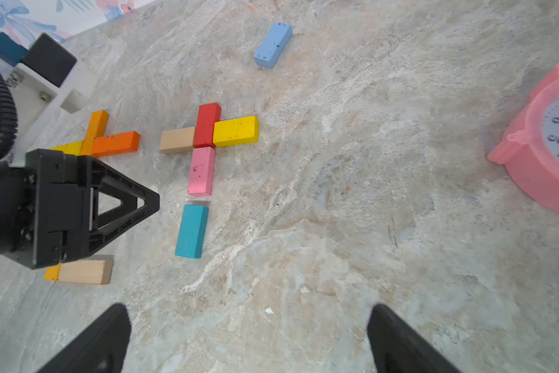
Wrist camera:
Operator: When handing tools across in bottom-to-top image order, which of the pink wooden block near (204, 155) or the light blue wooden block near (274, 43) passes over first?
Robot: The pink wooden block.
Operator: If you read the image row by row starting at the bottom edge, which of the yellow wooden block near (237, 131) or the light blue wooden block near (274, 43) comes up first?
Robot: The yellow wooden block.
